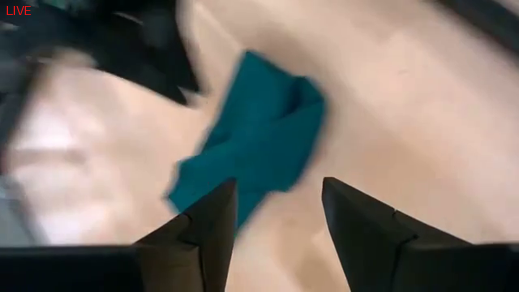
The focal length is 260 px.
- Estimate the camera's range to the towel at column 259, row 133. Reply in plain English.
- About 11.8 in.
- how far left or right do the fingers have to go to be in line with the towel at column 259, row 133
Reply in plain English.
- Should be 0.4 in left.
